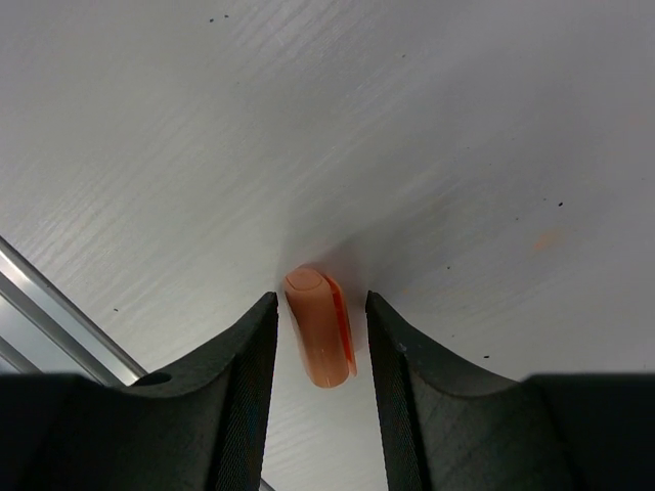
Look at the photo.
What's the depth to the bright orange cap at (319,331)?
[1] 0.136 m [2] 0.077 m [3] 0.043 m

[1]

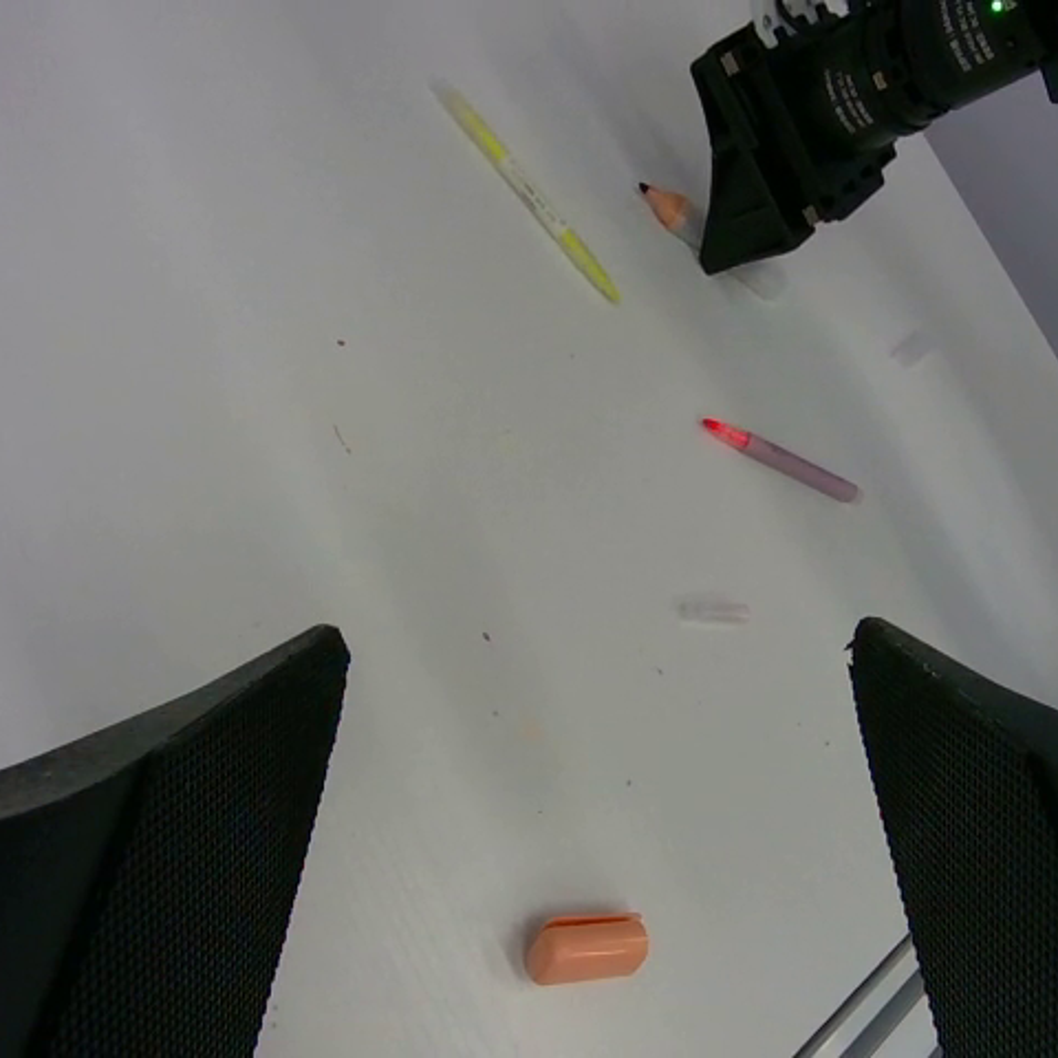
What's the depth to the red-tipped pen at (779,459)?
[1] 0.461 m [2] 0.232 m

[1]

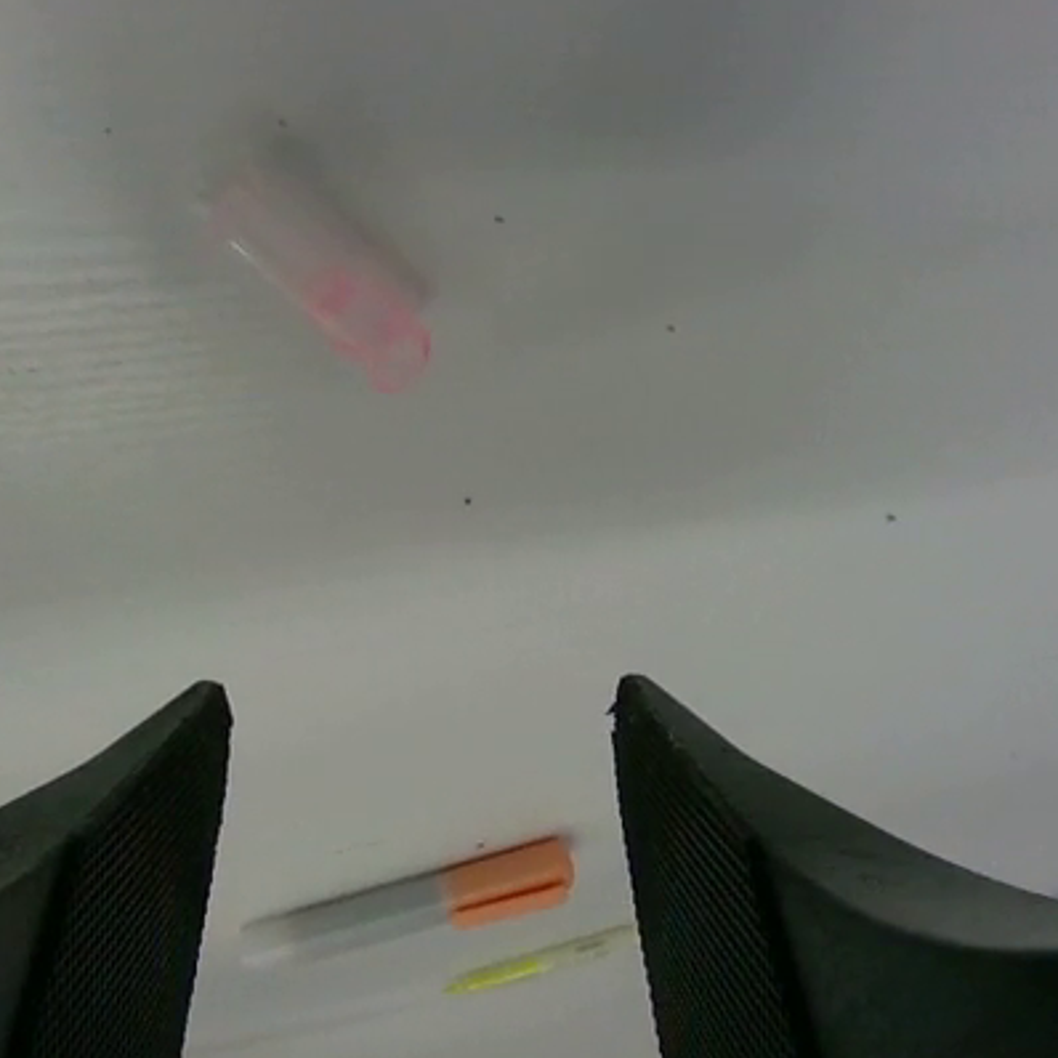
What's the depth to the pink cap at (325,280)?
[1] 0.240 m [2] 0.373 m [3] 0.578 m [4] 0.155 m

[4]

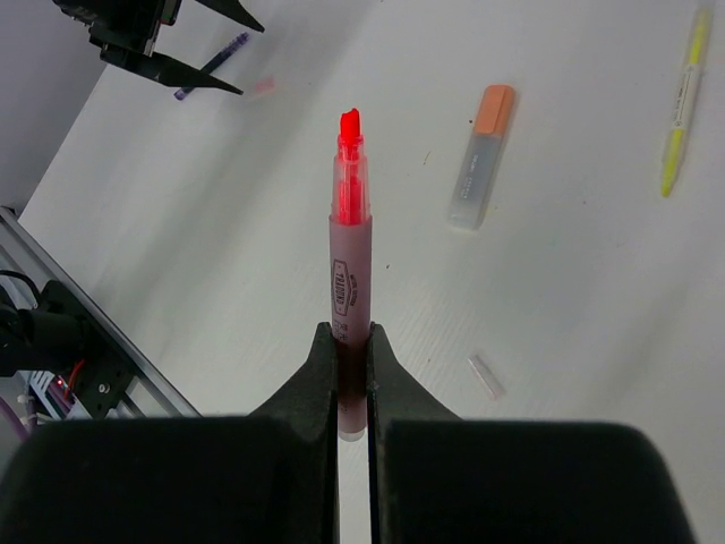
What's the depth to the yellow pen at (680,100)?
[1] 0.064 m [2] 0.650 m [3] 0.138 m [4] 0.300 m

[4]

